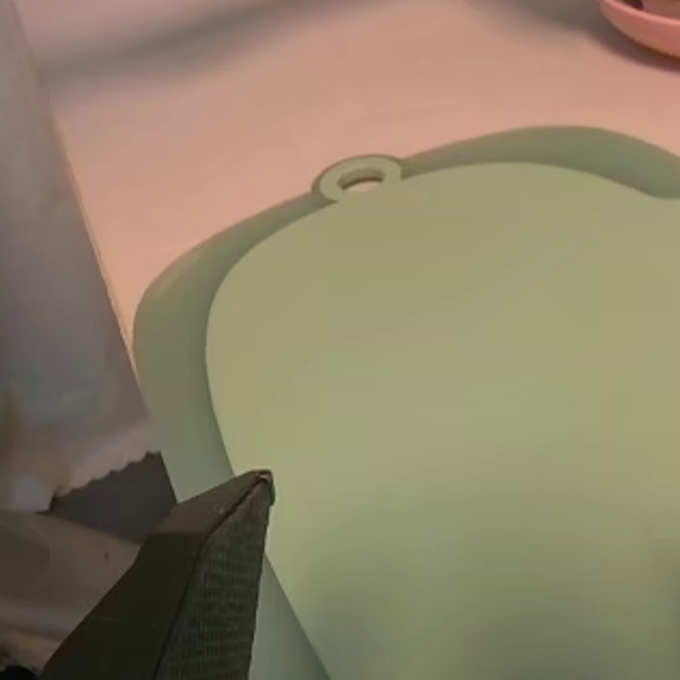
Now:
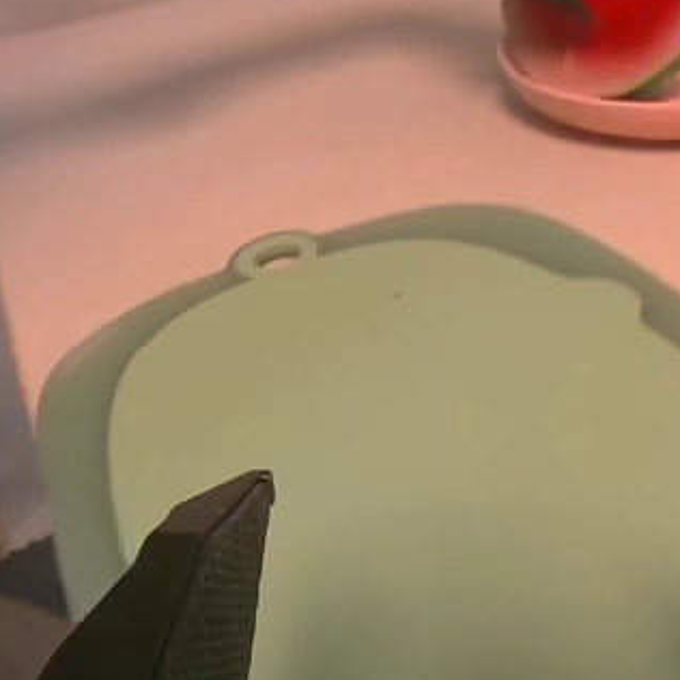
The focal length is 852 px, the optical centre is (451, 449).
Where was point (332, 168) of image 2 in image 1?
[410, 93]
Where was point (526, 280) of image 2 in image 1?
[618, 202]
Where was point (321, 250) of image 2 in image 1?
[405, 174]
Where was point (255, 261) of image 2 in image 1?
[338, 184]
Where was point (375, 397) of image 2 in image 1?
[470, 318]
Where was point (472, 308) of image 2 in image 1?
[564, 230]
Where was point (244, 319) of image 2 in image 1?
[333, 242]
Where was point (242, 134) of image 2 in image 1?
[315, 60]
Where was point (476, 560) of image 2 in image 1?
[582, 477]
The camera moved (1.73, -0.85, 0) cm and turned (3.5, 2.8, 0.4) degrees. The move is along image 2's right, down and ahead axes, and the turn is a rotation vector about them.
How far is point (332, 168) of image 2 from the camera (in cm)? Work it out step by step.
Same point in image 1: (410, 93)
Lens distortion: small
Without the rotation = (410, 93) rotated by (-3.5, -2.8, -0.4) degrees = (367, 152)
Shift in x = 367 − 332 = 35 px
Pixels from centre = 367 − 451 = -84 px
Depth = (focal length × move right − pixels from centre × move ahead) / shift = (852 × 1.73 − (-84) × 0) / 35 = (1473.96 − 0) / 35 = 1473.96 / 35 = 42.1 cm
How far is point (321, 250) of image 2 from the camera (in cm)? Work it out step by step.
Same point in image 1: (405, 174)
Lens distortion: small
Without the rotation = (405, 174) rotated by (-3.5, -2.8, -0.4) degrees = (363, 230)
Shift in x = 363 − 321 = 42 px
Pixels from centre = 363 − 451 = -88 px
Depth = (focal length × move right − pixels from centre × move ahead) / shift = (852 × 1.73 − (-88) × 0) / 42 = (1473.96 − 0) / 42 = 1473.96 / 42 = 35.1 cm
